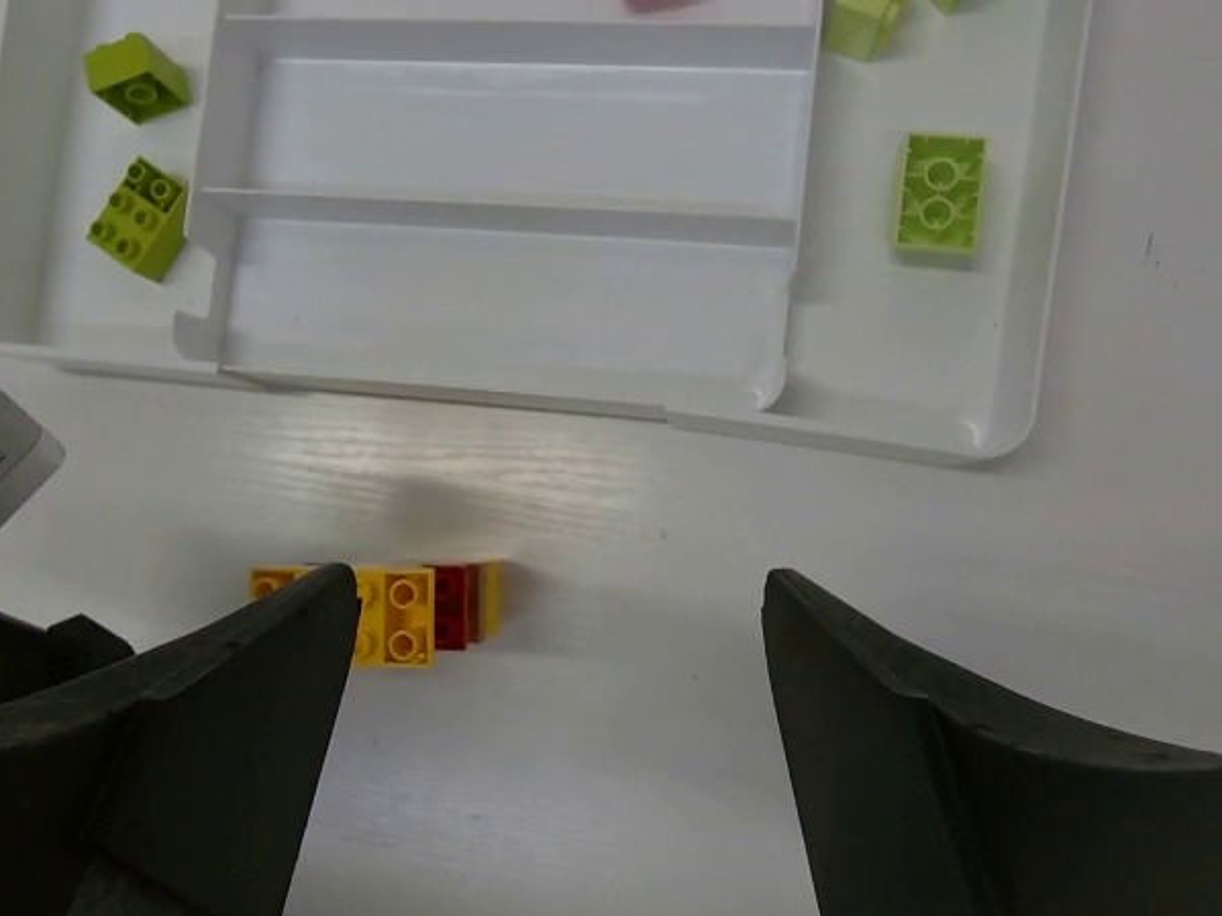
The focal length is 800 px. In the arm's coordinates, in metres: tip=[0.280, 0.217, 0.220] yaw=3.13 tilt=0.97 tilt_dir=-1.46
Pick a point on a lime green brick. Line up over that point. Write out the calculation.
Lime green brick: at (131, 72)
Where the gripper would land: (661, 568)
Error right in the image ≈ -0.237 m
Error up in the image ≈ 0.226 m
Image right, in the arm's axes = (cos(yaw), sin(yaw)) = (cos(3.13), sin(3.13)) = (-1.000, 0.012)
Image up, in the arm's axes = (-sin(yaw), cos(yaw)) = (-0.012, -1.000)
Move = error right × image right + error up × image up = -0.237 × (-1.000, 0.012) + 0.226 × (-0.012, -1.000) = (0.234, -0.229) m
Goal = tip + move = (0.280, 0.217) + (0.234, -0.229) = (0.514, -0.012) m
Length of the move = √(0.234² + (-0.229)²) = 0.327 m
Already lined up (within 0.02 m)? 0.327 ≥ 0.02, so no
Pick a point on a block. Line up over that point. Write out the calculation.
Block: at (943, 182)
Where the gripper would land: (661, 568)
Error right in the image ≈ 0.117 m
Error up in the image ≈ 0.156 m
Image right, in the arm's axes = (cos(yaw), sin(yaw)) = (cos(3.13), sin(3.13)) = (-1.000, 0.012)
Image up, in the arm's axes = (-sin(yaw), cos(yaw)) = (-0.012, -1.000)
Move = error right × image right + error up × image up = 0.117 × (-1.000, 0.012) + 0.156 × (-0.012, -1.000) = (-0.119, -0.155) m
Goal = tip + move = (0.280, 0.217) + (-0.119, -0.155) = (0.161, 0.062) m
Length of the move = √((-0.119)² + (-0.155)²) = 0.195 m
Already lined up (within 0.02 m)? 0.195 ≥ 0.02, so no
